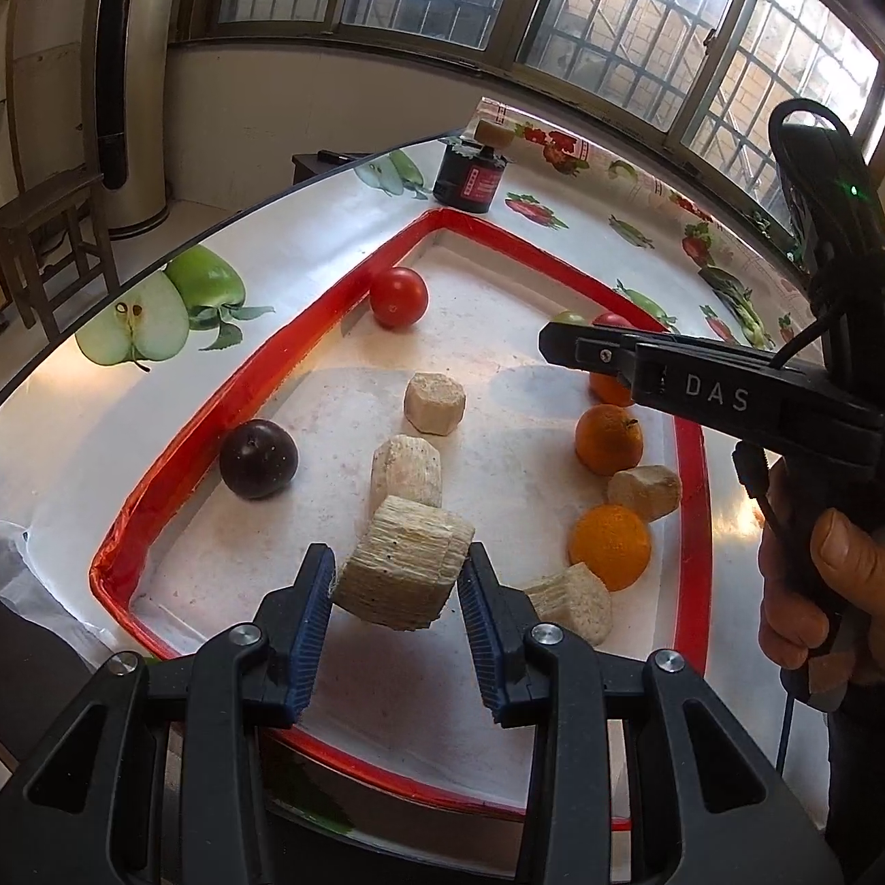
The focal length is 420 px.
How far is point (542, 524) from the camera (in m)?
0.168
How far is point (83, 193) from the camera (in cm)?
86.6
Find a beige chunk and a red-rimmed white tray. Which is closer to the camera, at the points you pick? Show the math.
Beige chunk: pixel (398, 578), depth ≈ 10.2 cm
Red-rimmed white tray: pixel (186, 564), depth ≈ 12.7 cm
Comparison: 10.2 < 12.7
Closer to the camera: beige chunk
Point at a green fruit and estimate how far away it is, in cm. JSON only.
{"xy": [144, 324], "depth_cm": 16.5}
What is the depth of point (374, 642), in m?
0.128
